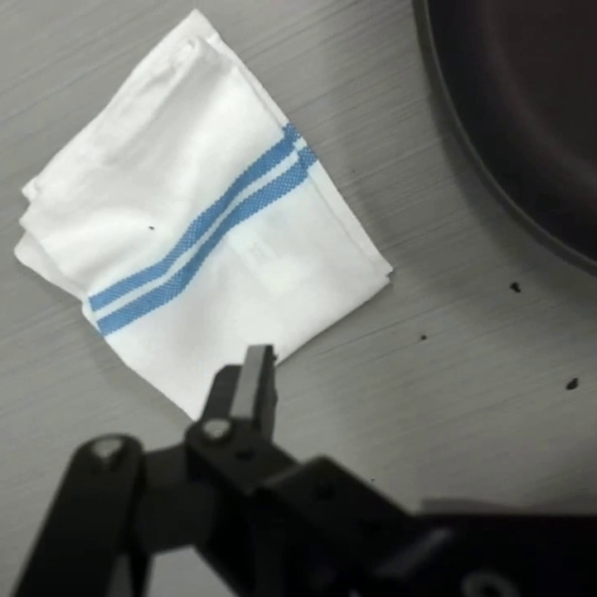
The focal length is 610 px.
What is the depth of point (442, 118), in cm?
30.5
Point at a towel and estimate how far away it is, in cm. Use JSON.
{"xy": [192, 226], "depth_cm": 32.1}
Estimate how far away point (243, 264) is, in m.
0.33
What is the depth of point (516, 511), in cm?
40.3
